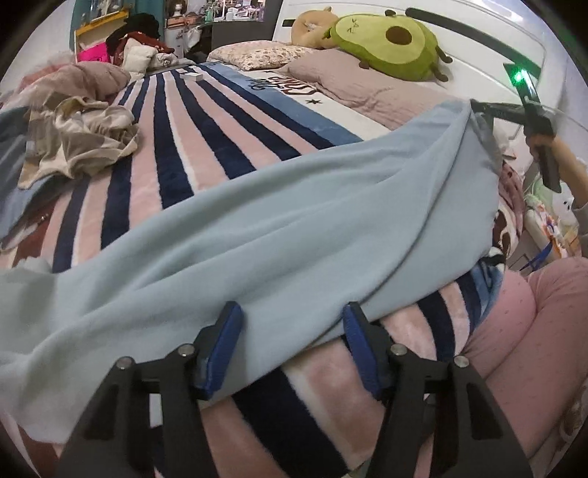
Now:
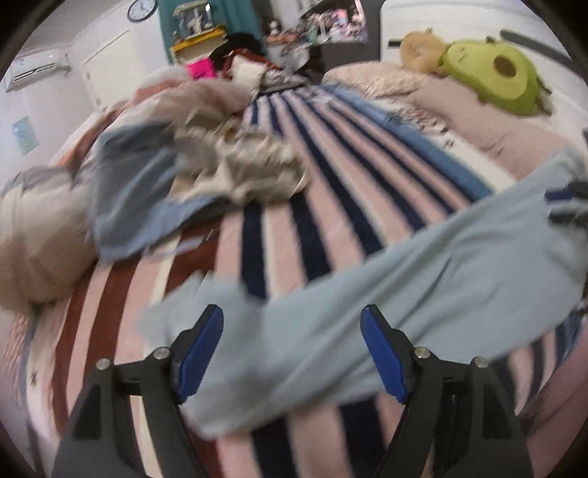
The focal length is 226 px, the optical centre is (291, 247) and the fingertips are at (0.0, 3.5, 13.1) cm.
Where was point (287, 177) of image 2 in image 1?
[114, 142]
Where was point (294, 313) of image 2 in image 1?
[80, 282]
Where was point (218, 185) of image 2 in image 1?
[56, 162]
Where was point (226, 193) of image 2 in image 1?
[59, 169]
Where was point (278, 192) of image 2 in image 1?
[101, 158]
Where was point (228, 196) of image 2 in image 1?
[62, 172]
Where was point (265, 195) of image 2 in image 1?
[90, 163]
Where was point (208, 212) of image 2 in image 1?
[49, 194]
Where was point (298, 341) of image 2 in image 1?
[75, 312]
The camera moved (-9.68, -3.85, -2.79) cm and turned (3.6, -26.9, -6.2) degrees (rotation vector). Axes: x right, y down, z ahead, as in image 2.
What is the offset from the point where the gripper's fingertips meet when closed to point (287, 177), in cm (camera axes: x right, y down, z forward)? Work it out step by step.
Match in image 1: (114, 142)
Lens distortion: too large to triangulate
Estimated depth ≈ 32.3 cm
Right of the camera ≈ -0.6 cm
Down from the camera ≈ -10.3 cm
Offset = (right, down, depth) − fingertips = (-0.6, -10.3, 32.3) − (0.0, 3.5, 13.1) = (-0.6, -13.8, 19.2) cm
Would closing now pinch that exact spot? no
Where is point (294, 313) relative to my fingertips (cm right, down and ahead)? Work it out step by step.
Match in image 1: (80, 282)
Lens distortion: too large to triangulate
Estimated depth ≈ 19.9 cm
Right of the camera ≈ 0.3 cm
Down from the camera ≈ 6.0 cm
Offset = (right, down, depth) − fingertips = (0.3, 6.0, 19.9) − (0.0, 3.5, 13.1) = (0.3, 2.5, 6.8) cm
Would closing now pinch that exact spot? no
